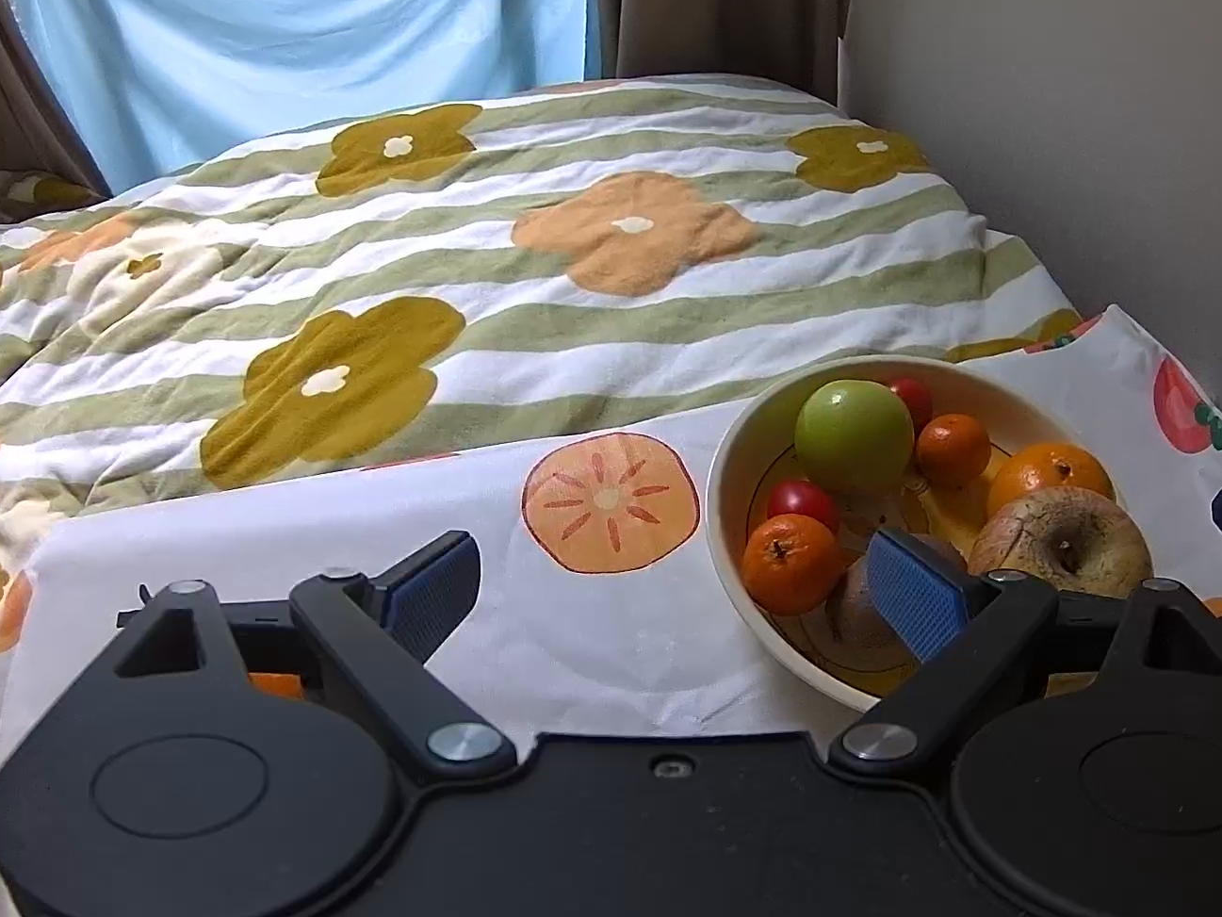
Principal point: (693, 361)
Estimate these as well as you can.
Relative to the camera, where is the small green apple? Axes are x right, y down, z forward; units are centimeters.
7.8, 2.5, 29.6
